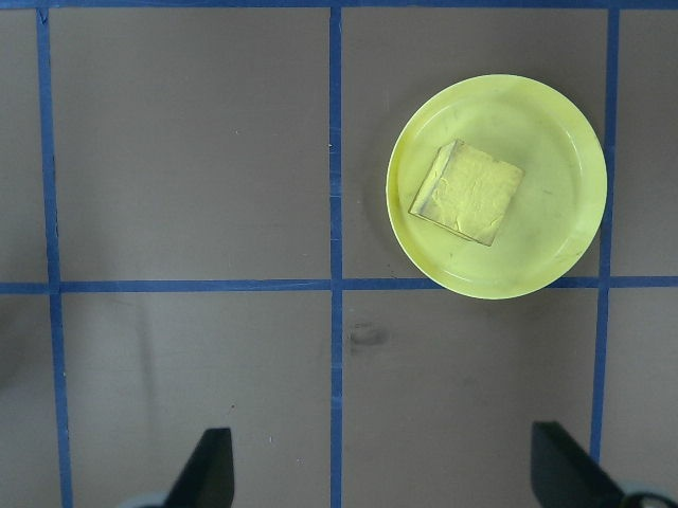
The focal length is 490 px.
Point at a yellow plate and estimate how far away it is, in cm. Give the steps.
Pixel: (512, 116)
Endpoints: (496, 75), (496, 297)
Size in pixels = 297 - 75 = 222 px
Real size ~ 18.4 cm
Distance = focal length * real size / size in pixels = 490 * 18.4 / 222 = 40.6 cm
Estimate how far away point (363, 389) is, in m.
0.439
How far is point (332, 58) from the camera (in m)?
0.410
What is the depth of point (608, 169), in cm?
42.5
